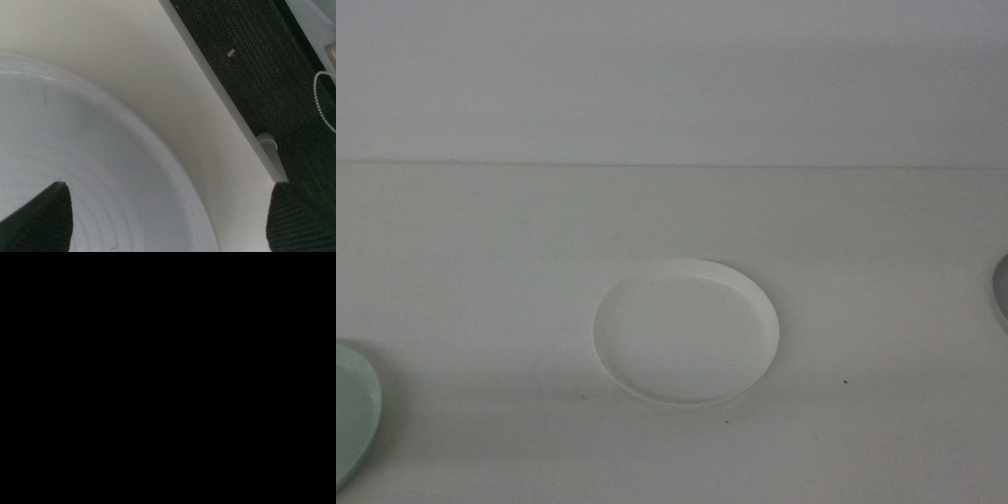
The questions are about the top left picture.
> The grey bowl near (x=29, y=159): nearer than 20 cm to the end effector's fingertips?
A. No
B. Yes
B.
